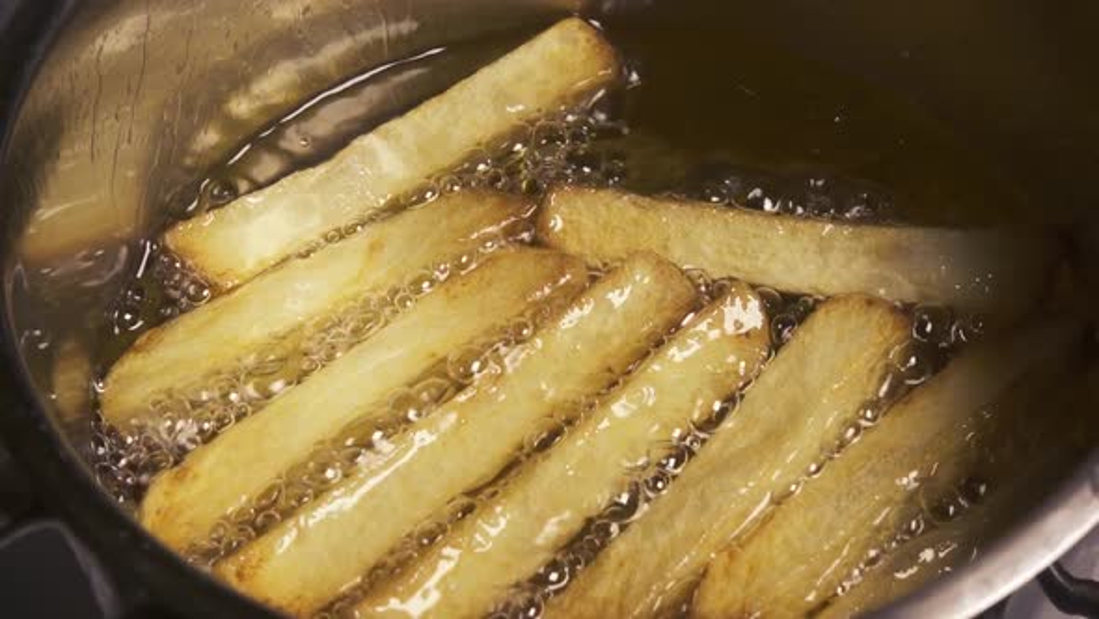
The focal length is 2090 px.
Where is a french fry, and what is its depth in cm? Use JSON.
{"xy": [807, 248], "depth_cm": 33.5}
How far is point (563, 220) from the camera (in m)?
0.34
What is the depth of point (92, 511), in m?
0.28
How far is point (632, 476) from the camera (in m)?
0.32
